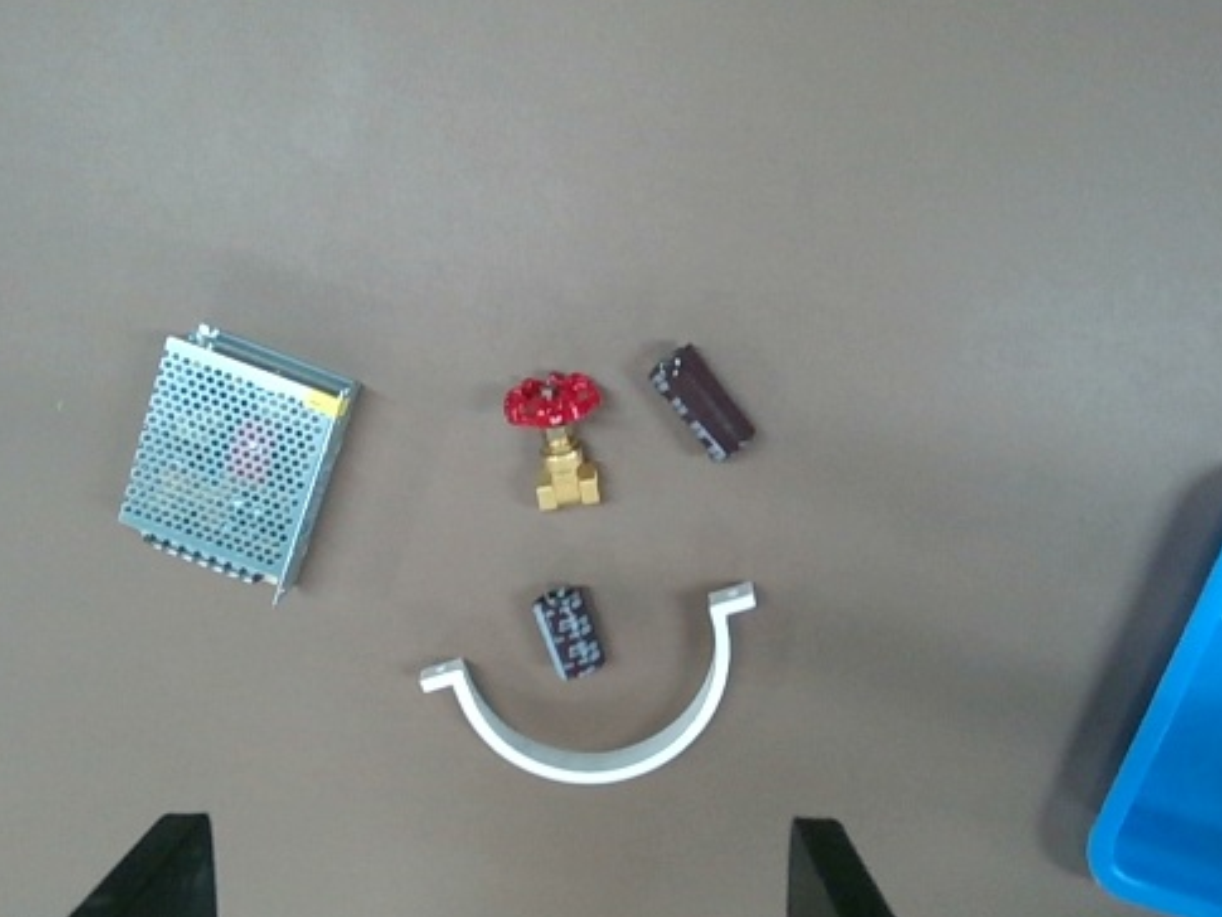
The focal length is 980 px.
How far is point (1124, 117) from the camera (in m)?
0.507
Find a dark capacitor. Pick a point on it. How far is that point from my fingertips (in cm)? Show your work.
Where the fingertips would meet: pixel (500, 871), depth ≈ 16.4 cm
Dark capacitor: pixel (701, 399), depth ≈ 52.6 cm
Ahead = object depth - fingertip depth = 52.6 - 16.4 = 36.2 cm
Right of the fingertips ≈ 8.5 cm
Down from the fingertips ≈ -11.7 cm
Total distance = sqrt(ahead^2 + right^2 + down^2) = sqrt(36.2^2 + 8.5^2 + (-11.7)^2) = 39.0 cm
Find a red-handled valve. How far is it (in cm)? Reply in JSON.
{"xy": [555, 437], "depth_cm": 53.3}
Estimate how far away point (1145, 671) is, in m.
0.566
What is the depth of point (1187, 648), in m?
0.529
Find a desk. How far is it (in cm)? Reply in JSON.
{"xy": [883, 142], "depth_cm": 51.6}
